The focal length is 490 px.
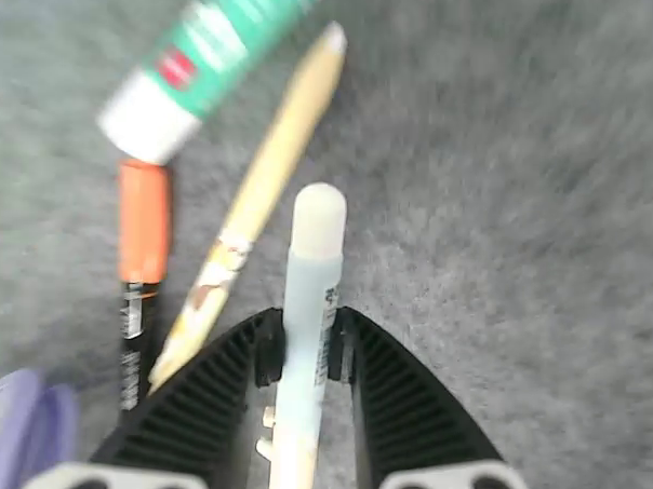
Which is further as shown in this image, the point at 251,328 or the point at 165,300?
the point at 165,300

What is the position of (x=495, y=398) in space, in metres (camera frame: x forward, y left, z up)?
(0.177, -0.062, -0.057)

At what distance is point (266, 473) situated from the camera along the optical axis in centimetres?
19.8

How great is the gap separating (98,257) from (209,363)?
0.332 feet

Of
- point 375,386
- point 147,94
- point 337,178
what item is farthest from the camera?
point 337,178

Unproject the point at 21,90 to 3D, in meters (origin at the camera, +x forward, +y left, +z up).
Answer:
(0.161, 0.099, 0.050)

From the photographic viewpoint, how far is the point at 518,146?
0.495 feet

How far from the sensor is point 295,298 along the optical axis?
4.64 inches

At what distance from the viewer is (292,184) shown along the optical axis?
162 mm

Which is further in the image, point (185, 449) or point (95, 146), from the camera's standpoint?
point (95, 146)

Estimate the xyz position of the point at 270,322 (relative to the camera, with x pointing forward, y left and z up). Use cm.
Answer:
(11.6, 1.3, -1.9)

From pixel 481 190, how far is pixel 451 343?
5.6 cm

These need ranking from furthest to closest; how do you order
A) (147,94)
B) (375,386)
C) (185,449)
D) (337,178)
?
(337,178) → (147,94) → (375,386) → (185,449)

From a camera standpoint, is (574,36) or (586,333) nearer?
(574,36)

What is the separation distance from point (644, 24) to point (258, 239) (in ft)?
0.439

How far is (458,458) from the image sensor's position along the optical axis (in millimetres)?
75

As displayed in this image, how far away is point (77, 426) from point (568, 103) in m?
0.216

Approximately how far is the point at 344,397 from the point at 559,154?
11.3 centimetres

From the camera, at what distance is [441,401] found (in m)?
0.088

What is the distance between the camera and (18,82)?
161 mm

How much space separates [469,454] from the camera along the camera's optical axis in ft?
0.246

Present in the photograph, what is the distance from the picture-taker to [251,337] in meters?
0.110

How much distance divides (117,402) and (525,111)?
0.182 m
